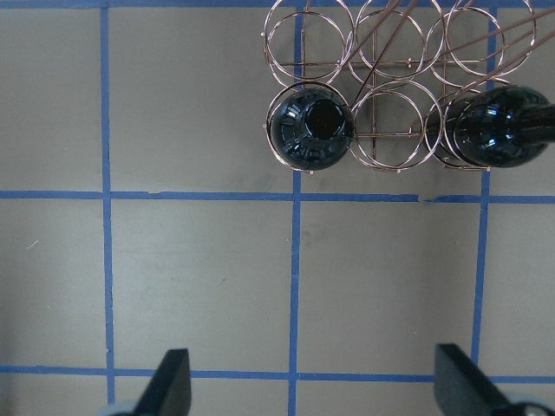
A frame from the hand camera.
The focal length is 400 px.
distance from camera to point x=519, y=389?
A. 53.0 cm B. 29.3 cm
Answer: A
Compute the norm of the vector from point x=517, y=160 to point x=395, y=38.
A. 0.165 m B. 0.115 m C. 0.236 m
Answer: C
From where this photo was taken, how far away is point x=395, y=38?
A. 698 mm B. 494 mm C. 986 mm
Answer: B
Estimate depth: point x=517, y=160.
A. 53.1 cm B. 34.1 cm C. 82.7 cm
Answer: B
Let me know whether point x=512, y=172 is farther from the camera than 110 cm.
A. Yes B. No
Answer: B
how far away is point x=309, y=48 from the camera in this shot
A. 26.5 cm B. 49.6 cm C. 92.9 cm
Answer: B
